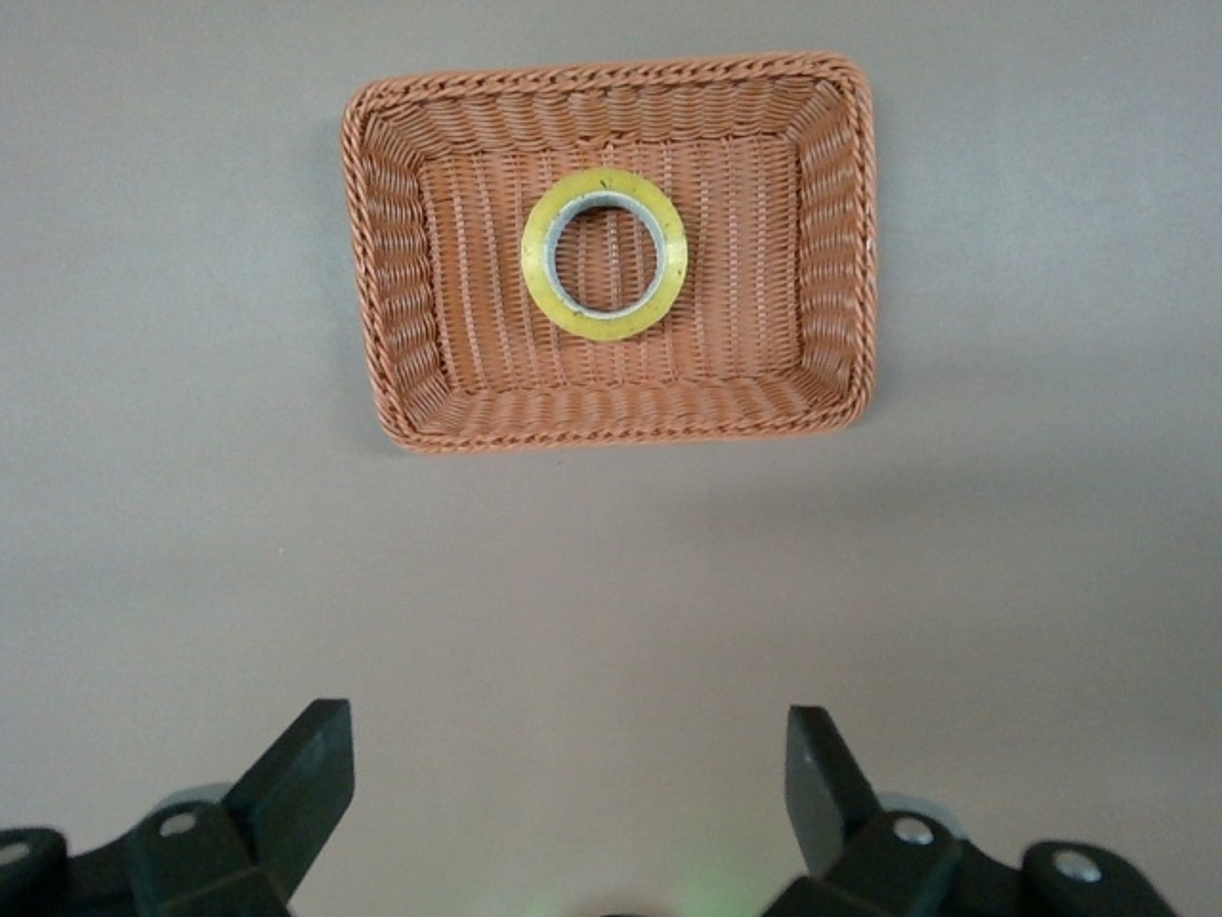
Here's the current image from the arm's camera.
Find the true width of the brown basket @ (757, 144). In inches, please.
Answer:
Just about 9.6 in.
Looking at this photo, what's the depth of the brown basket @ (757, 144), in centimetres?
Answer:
53.2 cm, roughly.
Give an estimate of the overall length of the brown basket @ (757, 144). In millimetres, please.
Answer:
About 345 mm, I think.
